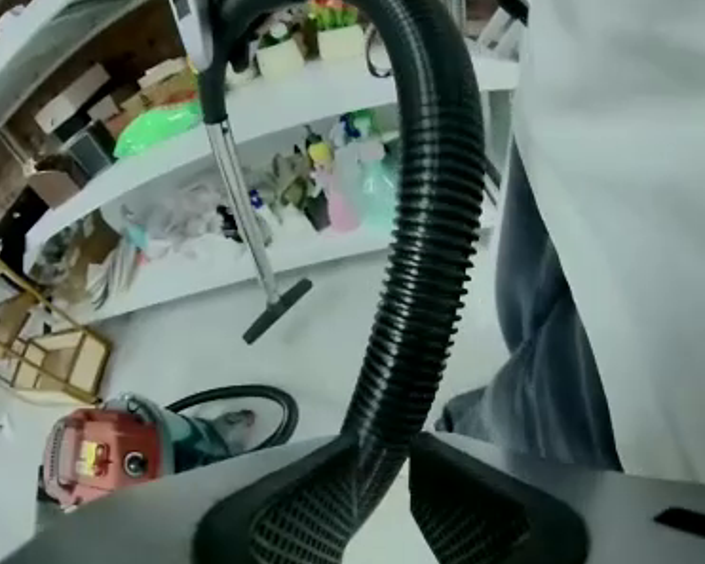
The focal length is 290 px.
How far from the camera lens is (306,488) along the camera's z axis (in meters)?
0.070

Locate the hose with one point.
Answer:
(430,230)

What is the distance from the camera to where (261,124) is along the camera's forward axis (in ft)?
1.822

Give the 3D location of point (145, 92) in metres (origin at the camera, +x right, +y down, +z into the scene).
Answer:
(-0.676, -0.613, 0.743)

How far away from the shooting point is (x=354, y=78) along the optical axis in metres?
0.572

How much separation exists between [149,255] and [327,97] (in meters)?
0.952

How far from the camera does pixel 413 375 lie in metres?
0.091

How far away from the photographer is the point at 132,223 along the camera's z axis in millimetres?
1041

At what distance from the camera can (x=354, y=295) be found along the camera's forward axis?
962 mm

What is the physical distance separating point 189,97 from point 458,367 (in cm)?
98.5

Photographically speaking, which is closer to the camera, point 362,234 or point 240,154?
point 362,234

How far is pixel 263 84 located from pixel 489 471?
872 mm

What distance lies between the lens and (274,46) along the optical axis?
60.1 cm

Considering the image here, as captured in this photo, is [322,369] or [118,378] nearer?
[322,369]

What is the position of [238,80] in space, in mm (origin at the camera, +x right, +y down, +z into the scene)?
(-325, -561, 698)

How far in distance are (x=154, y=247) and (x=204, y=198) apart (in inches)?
10.99

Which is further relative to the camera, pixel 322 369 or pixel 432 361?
pixel 322 369

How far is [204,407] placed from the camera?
831mm
